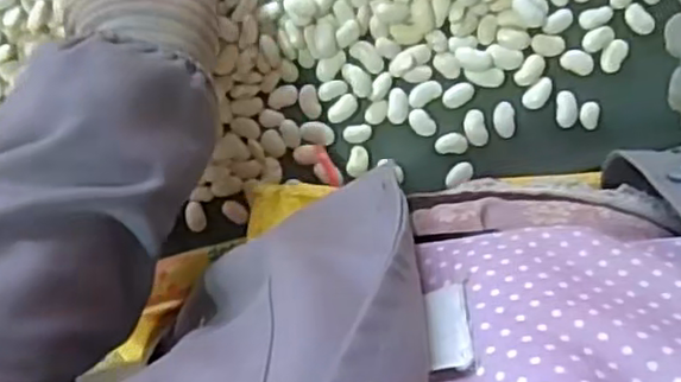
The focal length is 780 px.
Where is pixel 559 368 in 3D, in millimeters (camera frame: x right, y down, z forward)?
(54, 44, 194)

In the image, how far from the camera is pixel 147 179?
0.373m

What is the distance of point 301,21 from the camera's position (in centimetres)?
49.7

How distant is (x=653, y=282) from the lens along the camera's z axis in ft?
0.762

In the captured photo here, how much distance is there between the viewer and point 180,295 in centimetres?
48.7

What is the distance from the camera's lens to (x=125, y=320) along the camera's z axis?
397mm

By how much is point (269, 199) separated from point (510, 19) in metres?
0.190

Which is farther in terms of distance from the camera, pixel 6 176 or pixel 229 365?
pixel 6 176

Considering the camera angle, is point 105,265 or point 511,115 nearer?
point 105,265

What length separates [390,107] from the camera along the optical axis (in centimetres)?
50.5

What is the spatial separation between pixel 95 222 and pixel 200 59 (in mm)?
118

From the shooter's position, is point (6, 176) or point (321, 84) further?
point (321, 84)

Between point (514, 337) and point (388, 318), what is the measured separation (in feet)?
0.116

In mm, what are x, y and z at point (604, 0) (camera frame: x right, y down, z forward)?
(165, -119, 489)

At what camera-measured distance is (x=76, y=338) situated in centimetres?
35.6

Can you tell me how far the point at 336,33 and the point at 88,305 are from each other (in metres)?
0.237

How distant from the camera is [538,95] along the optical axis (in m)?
0.496

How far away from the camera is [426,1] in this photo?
49.2 cm

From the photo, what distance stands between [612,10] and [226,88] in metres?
0.250

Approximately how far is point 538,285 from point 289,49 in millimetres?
310

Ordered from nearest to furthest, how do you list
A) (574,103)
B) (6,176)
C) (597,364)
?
(597,364) → (6,176) → (574,103)

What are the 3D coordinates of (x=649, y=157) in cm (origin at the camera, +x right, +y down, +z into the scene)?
(14.0, -1.5, 35.5)

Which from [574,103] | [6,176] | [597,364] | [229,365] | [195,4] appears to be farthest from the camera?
[574,103]
